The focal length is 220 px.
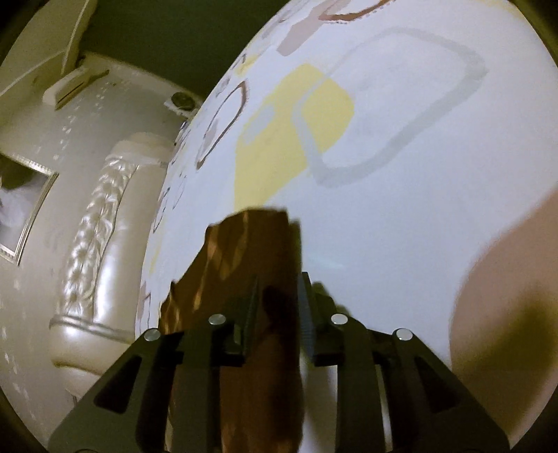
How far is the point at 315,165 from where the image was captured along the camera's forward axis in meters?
0.159

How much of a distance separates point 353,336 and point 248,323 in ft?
0.130

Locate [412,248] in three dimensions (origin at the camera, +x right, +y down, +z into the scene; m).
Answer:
(0.062, 0.010, 0.086)

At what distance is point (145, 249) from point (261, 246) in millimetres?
1160

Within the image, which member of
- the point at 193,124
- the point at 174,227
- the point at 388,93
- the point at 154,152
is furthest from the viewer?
the point at 154,152

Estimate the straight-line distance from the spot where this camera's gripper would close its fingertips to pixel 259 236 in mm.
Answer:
50

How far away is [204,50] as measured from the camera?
1753 mm

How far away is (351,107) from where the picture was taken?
141 millimetres

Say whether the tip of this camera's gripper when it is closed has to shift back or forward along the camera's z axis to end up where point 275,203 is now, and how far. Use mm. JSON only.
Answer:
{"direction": "forward", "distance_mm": 57}

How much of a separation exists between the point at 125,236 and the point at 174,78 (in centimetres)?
223.4

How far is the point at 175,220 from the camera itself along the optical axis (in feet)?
1.827

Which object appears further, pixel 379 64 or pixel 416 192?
pixel 379 64

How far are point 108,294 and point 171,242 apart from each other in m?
0.738

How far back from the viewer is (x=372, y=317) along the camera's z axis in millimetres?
92

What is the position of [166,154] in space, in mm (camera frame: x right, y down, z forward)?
(-878, -566, 1457)

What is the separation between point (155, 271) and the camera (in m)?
0.647

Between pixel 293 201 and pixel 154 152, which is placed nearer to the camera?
pixel 293 201

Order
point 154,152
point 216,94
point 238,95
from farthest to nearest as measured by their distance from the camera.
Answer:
point 154,152 → point 216,94 → point 238,95

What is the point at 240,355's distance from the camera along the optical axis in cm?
6.3

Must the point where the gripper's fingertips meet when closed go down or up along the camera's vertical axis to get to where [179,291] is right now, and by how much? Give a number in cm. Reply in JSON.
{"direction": "down", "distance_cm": 7.3}

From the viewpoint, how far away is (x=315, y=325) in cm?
7.4

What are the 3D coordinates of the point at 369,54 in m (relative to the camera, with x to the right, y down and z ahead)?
(0.082, -0.156, 0.136)

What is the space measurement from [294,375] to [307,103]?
23.4 cm

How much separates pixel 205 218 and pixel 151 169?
1.343 meters

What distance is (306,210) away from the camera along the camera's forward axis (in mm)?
153

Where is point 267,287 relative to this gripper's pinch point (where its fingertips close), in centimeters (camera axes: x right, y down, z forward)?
(-0.9, 0.5, 1.3)
